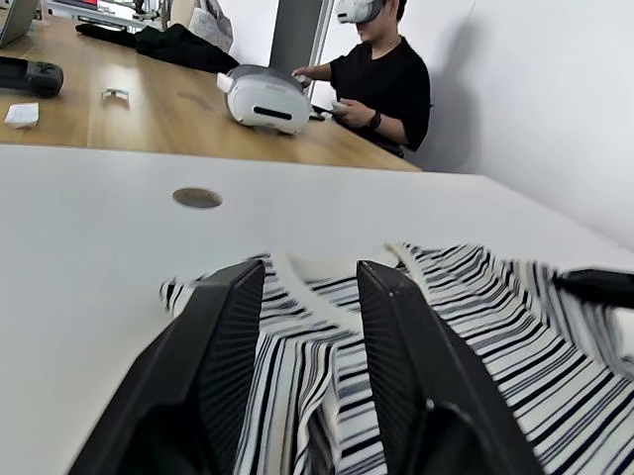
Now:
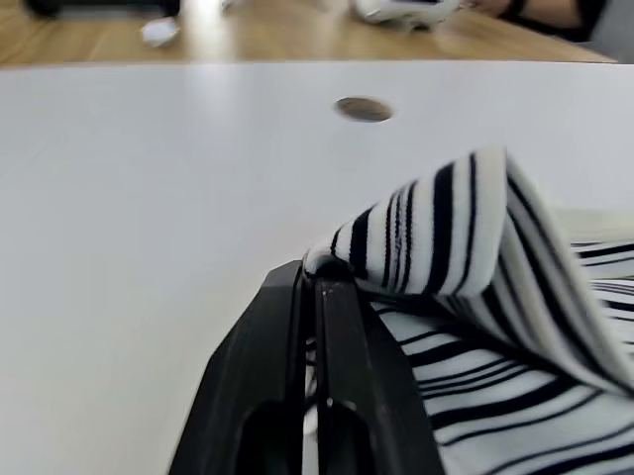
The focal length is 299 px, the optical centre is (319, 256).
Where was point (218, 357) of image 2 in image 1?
on the gripper
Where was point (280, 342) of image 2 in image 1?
on the gripper
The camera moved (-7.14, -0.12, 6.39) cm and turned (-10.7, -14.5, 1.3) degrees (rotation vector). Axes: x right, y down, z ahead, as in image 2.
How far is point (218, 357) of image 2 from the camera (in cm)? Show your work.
Same point in image 1: it moves with the camera, so can't triangulate
Depth by eye ~ 6.1 cm
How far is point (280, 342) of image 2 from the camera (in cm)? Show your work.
Same point in image 1: it moves with the camera, so can't triangulate
Depth by eye ~ 6.1 cm
